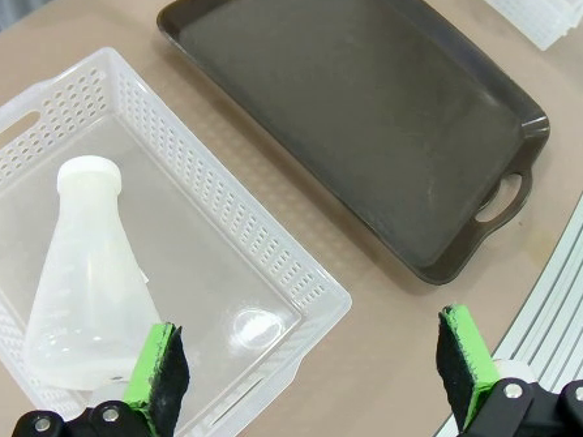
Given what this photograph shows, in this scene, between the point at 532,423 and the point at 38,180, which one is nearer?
the point at 532,423

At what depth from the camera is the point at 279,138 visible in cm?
41.9

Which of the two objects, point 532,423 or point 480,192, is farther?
point 480,192

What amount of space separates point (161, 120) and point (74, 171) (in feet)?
0.26

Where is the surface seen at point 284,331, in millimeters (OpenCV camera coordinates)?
(-5, 94, 384)

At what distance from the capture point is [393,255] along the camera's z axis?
0.43 m

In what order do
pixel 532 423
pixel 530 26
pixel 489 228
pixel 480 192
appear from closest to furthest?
1. pixel 532 423
2. pixel 489 228
3. pixel 480 192
4. pixel 530 26

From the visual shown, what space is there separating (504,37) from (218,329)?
1.746ft

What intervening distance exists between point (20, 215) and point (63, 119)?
0.09 m

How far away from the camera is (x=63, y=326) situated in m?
0.27

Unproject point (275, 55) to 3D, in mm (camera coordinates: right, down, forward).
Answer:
(-16, -171, 477)

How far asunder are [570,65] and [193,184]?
57.7 centimetres

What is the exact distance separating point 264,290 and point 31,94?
250 millimetres

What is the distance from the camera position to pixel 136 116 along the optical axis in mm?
391

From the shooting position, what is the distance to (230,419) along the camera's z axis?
0.935 ft

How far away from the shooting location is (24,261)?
0.35 meters

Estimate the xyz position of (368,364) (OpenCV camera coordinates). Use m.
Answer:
(0.066, 0.126, 0.390)

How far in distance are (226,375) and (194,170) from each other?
16.6 cm

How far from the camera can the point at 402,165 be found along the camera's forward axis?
462mm

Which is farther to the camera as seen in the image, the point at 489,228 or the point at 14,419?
the point at 489,228

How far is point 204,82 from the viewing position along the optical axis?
452mm

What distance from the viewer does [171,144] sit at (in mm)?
372

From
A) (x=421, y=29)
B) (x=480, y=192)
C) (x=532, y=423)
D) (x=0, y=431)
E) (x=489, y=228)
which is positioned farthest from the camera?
(x=421, y=29)
